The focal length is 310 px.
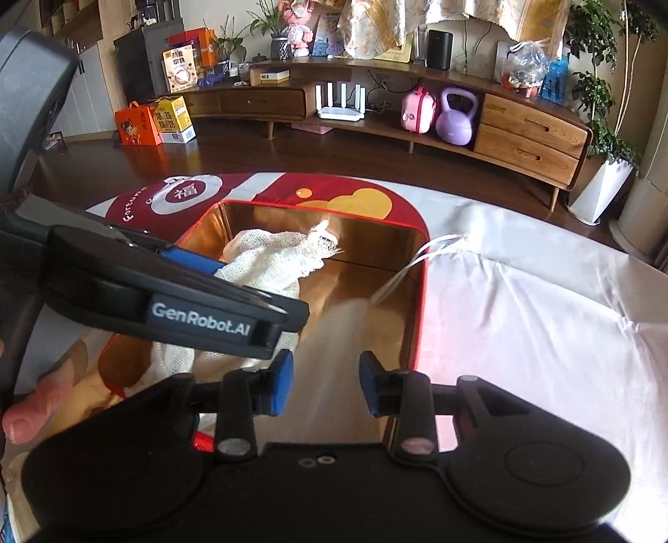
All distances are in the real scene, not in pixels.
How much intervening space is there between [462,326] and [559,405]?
108 mm

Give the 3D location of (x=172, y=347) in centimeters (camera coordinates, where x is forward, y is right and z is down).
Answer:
(17.1, -9.5, 3.8)

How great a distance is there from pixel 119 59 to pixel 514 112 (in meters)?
2.538

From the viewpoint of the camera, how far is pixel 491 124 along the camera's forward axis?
1044 mm

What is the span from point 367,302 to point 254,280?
0.298 feet

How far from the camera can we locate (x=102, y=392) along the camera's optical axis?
19.0cm

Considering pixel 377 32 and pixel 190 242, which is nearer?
pixel 190 242

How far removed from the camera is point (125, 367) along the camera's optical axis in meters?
0.162

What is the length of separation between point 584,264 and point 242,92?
5.591ft

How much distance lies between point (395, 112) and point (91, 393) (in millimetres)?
1706

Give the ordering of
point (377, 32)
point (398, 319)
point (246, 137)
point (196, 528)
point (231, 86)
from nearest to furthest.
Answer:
point (196, 528) < point (398, 319) < point (377, 32) < point (231, 86) < point (246, 137)

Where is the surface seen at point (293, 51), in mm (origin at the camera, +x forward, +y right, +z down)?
(1329, -183, -1266)

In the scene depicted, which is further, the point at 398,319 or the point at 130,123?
the point at 130,123

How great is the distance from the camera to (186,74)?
1.513 m

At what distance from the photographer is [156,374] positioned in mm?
158

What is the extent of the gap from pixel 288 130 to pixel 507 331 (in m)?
1.774

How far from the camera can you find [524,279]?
0.860 feet

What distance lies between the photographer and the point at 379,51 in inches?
47.17

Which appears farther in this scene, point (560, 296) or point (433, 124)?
point (433, 124)

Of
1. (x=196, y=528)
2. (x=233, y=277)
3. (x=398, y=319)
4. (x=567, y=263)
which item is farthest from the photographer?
(x=567, y=263)

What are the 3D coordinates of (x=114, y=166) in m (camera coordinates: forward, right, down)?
(1.646, -1.454, -0.810)

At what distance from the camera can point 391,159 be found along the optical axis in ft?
4.631

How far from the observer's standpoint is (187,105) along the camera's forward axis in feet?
5.237
